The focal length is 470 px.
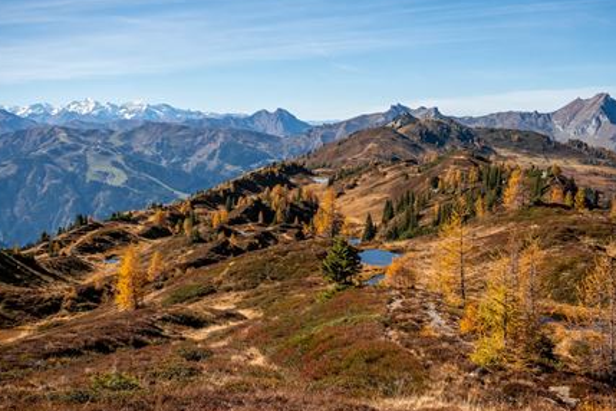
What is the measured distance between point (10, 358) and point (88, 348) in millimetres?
5735

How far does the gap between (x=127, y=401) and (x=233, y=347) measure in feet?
84.3

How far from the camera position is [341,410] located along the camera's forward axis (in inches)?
687

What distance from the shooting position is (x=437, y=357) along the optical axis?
27.7m

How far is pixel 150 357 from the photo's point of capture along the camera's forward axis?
35.6m

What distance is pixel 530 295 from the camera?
38109mm

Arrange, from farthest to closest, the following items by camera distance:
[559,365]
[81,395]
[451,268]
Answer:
[451,268]
[559,365]
[81,395]

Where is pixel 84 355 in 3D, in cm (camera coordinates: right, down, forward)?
(-1834, 1234, 3908)

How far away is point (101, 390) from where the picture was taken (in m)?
20.6

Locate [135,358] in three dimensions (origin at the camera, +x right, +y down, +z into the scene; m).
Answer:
(-12.80, 11.42, 35.42)

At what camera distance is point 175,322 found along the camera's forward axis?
57.5 meters

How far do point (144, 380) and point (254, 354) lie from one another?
48.6 feet

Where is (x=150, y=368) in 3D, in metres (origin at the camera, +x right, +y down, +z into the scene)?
(-9.68, 10.04, 29.23)

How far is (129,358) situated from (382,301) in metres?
24.2

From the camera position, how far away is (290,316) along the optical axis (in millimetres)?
51862

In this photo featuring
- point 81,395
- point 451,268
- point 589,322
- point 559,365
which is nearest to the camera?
point 81,395

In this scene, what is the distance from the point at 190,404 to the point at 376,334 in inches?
723

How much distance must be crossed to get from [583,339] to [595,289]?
10251 millimetres

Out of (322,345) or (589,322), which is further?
(589,322)

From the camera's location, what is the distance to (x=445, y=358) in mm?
27310

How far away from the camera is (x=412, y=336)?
1269 inches

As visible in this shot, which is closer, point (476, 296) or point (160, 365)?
point (160, 365)

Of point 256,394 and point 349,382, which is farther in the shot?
point 349,382
